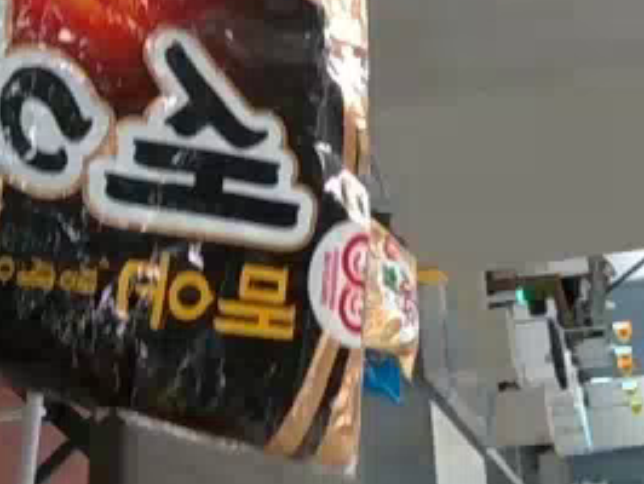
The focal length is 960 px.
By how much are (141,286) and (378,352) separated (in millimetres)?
1150

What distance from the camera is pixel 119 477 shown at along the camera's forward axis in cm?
80.9

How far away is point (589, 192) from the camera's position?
5.661 feet

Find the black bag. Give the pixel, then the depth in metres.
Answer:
(13, 73), 0.161 metres

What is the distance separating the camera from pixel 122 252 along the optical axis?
166 millimetres

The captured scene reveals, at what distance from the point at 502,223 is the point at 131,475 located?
115.7 cm

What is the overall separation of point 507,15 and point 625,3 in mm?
175

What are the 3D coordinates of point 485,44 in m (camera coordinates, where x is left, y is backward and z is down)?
(-0.254, -1.465, -0.309)

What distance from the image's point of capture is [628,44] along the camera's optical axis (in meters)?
1.405

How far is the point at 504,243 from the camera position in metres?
1.897

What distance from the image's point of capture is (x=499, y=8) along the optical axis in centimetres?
145.0

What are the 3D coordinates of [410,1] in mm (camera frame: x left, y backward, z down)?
(-139, -1482, -383)

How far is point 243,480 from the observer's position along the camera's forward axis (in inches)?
40.59

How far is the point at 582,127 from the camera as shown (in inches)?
61.75

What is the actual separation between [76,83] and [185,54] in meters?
0.019
